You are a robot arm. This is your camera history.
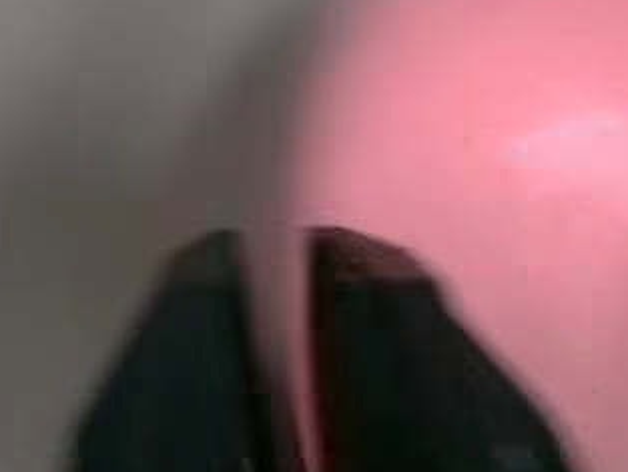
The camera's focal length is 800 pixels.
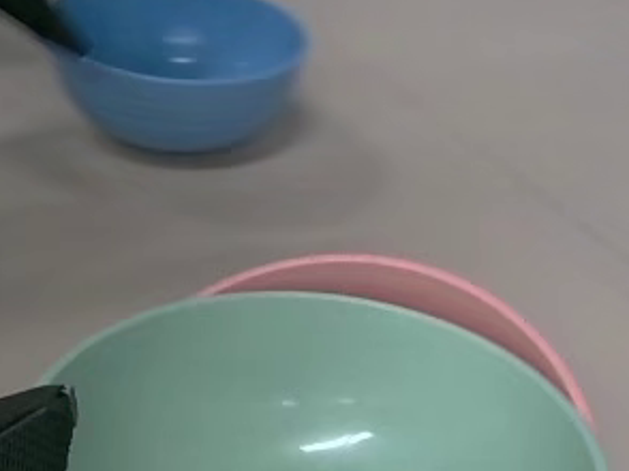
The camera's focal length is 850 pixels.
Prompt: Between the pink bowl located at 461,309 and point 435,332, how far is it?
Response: 2.2 cm

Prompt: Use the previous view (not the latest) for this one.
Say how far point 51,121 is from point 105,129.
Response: 1.0 cm

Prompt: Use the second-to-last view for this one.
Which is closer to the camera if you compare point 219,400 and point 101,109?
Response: point 219,400

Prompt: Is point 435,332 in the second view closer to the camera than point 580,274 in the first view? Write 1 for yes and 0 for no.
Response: 0

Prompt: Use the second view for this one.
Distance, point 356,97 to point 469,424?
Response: 29.2 cm

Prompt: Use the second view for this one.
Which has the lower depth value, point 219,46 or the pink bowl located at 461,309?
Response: the pink bowl located at 461,309

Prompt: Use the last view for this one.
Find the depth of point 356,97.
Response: 49.9 cm

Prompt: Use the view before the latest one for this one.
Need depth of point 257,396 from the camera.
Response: 7.2 cm

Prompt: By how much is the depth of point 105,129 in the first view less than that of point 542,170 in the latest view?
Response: 32.4 cm

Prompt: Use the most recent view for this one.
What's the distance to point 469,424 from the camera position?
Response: 24.0 cm

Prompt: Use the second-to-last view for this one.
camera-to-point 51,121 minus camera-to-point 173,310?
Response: 6.6 cm

